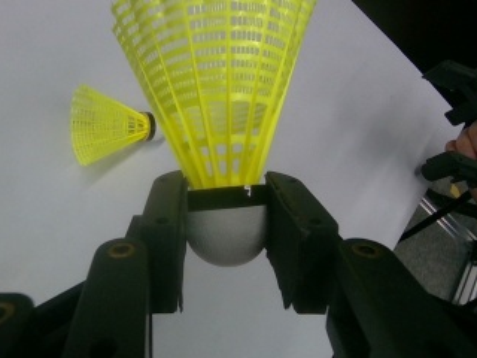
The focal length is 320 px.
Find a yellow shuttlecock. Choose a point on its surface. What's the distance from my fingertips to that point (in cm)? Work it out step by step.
Where the fingertips would meet: pixel (223, 197), depth ≈ 11.2 cm
Yellow shuttlecock: pixel (109, 126), depth ≈ 25.1 cm
Forward = object depth − fingertip depth = 25.1 − 11.2 = 13.9 cm
Right of the fingertips ≈ -7.5 cm
Down from the fingertips ≈ -4.7 cm
Total distance = √(forward² + right² + down²) = √(13.9² + (-7.5)² + (-4.7)²) = 16.5 cm
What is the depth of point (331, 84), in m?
0.404
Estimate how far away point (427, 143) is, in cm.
42.5
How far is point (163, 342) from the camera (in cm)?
25.9
